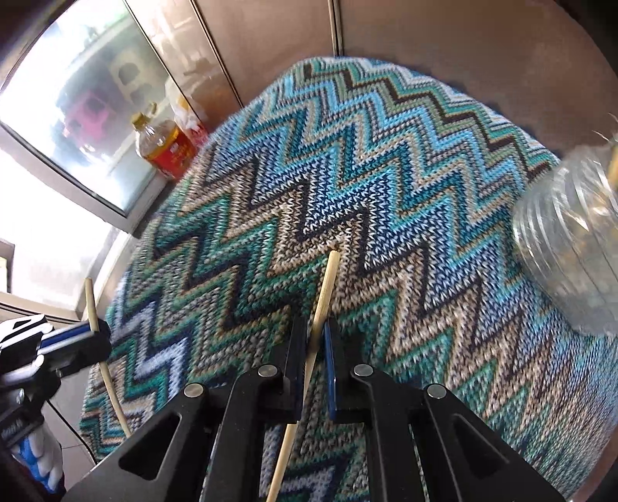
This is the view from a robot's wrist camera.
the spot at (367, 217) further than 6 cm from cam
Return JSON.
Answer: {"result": true}
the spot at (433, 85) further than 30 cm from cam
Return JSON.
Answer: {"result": false}
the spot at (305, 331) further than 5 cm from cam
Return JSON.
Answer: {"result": true}
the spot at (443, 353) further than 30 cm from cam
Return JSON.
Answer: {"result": false}
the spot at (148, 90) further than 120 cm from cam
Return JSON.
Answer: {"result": false}
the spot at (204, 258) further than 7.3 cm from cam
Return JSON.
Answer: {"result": true}
